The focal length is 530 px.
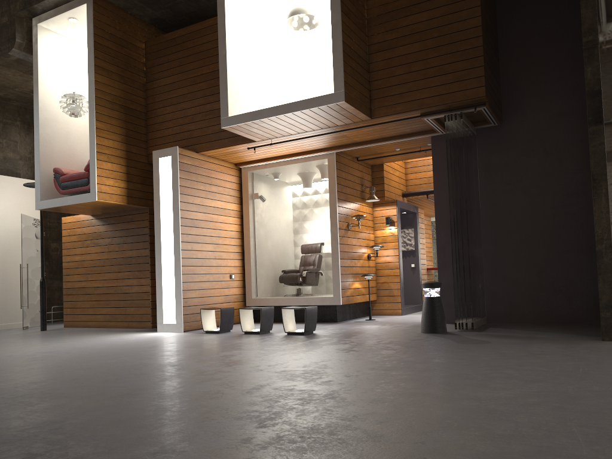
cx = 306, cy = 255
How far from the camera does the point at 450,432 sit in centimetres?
260

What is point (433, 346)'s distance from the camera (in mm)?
5784

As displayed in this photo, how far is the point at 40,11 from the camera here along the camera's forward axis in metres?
9.43

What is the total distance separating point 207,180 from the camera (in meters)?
9.42

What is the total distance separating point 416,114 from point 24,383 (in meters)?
5.85

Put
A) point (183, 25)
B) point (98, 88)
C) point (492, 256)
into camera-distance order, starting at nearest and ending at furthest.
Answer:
point (492, 256), point (98, 88), point (183, 25)

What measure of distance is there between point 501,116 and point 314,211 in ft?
14.8

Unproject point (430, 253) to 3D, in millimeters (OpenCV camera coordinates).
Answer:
(3678, -67, 15700)

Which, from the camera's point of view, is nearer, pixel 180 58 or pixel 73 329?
pixel 180 58

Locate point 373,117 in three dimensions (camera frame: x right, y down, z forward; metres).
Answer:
(0.97, -2.00, 7.64)

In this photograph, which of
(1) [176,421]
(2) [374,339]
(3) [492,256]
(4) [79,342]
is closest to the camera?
(1) [176,421]

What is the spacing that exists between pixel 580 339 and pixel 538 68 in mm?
4240

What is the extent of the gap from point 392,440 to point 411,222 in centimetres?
957

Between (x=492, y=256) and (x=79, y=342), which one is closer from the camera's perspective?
(x=79, y=342)

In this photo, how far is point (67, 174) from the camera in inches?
368

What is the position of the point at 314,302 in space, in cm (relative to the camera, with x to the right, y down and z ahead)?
(14, 83, 947)

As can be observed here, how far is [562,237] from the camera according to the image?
7687mm

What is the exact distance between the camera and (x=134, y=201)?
31.0 feet

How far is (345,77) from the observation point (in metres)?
6.94

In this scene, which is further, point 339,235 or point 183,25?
point 183,25

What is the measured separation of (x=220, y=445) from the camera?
2.54 metres

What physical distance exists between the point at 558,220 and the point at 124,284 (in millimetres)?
7564

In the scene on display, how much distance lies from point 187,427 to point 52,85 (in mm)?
8999
